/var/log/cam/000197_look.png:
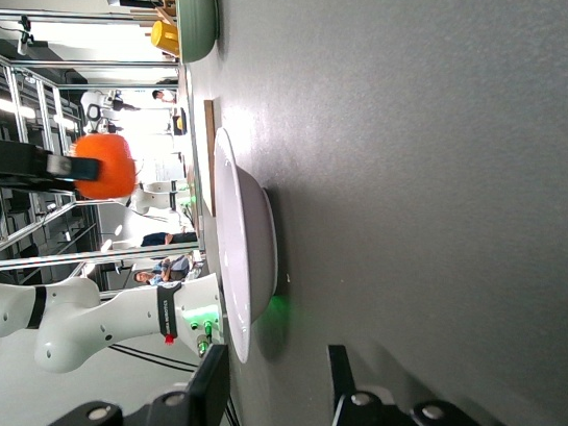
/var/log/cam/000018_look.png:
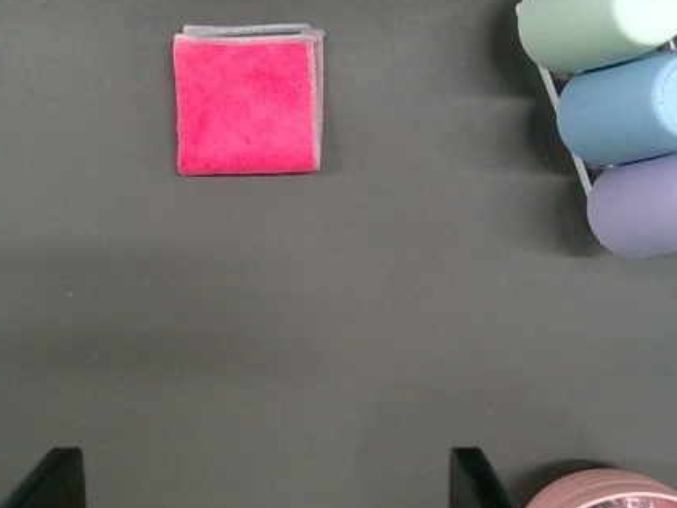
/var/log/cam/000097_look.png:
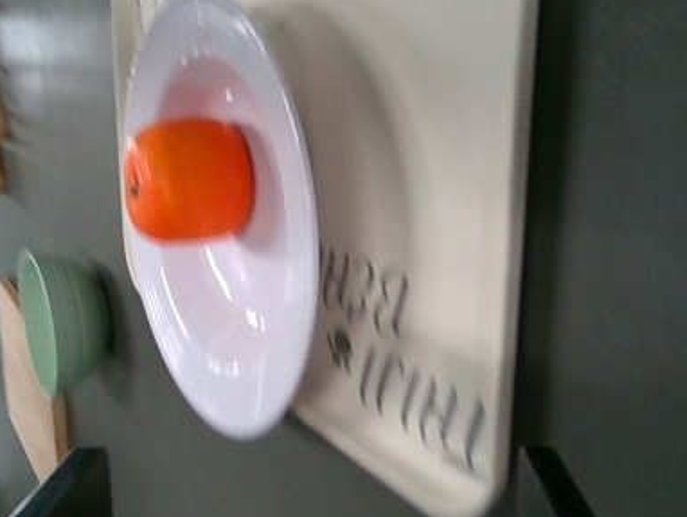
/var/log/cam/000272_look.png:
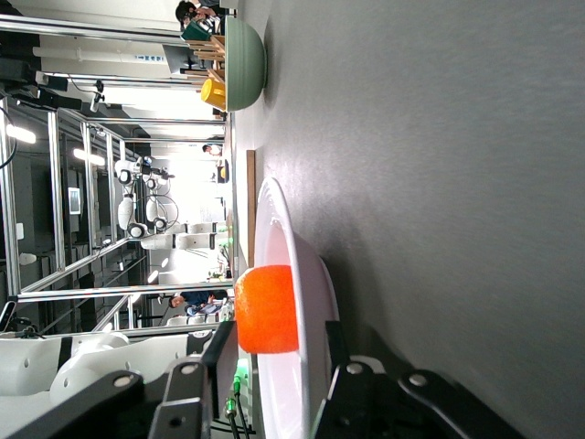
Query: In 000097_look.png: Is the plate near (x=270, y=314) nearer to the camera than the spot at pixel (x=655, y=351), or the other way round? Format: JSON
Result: {"estimate": "spot at pixel (x=655, y=351)"}
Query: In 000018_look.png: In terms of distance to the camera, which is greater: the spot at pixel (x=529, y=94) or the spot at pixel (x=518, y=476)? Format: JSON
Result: {"estimate": "spot at pixel (x=518, y=476)"}
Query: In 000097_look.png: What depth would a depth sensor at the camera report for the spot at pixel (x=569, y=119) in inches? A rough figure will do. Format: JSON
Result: {"estimate_in": 8}
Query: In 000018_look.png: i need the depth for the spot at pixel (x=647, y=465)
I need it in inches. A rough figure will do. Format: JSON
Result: {"estimate_in": 25}
